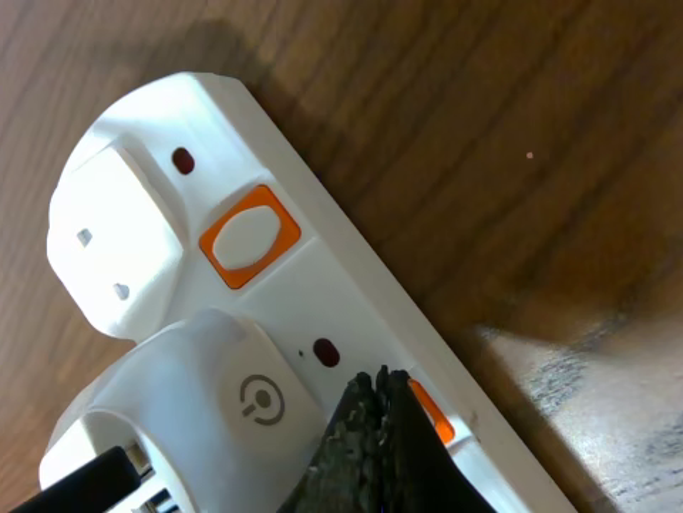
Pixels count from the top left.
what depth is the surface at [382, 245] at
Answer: Approximately 0.125m.
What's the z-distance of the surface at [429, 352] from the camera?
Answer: Approximately 0.112m.
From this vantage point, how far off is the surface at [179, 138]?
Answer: Approximately 0.118m.
